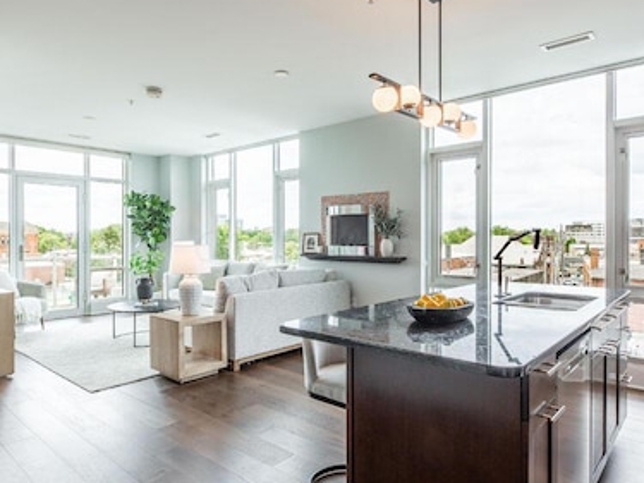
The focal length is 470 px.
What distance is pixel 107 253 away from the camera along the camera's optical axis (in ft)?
25.7

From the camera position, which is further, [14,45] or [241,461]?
[14,45]

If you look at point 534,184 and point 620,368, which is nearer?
point 620,368

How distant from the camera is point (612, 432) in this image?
263 centimetres

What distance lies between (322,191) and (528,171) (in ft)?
8.35

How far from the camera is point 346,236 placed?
5.96m

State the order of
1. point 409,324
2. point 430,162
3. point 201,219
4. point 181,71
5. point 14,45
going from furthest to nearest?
1. point 201,219
2. point 430,162
3. point 181,71
4. point 14,45
5. point 409,324

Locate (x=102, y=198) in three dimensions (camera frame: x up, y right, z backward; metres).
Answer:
(0.72, -3.71, -7.78)

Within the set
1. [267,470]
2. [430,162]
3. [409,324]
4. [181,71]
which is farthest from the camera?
[430,162]

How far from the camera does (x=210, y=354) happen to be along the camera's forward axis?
15.0 ft

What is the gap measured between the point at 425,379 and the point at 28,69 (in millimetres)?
4309

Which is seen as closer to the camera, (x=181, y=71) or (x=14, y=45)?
(x=14, y=45)

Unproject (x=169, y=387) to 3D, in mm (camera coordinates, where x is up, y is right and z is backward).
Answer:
(-1239, -1304, -3933)

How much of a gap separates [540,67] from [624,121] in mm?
850

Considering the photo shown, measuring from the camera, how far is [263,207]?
7408 millimetres

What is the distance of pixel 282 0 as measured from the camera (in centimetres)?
295

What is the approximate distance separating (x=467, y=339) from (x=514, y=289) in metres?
1.69

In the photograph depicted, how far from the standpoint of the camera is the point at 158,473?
8.20ft

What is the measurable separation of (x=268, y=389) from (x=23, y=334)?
3942 mm

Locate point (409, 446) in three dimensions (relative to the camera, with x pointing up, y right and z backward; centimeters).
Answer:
(-72, 30, -166)

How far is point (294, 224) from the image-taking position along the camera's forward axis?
6.94 m

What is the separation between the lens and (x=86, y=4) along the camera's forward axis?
2.92 metres

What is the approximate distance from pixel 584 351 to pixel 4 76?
197 inches
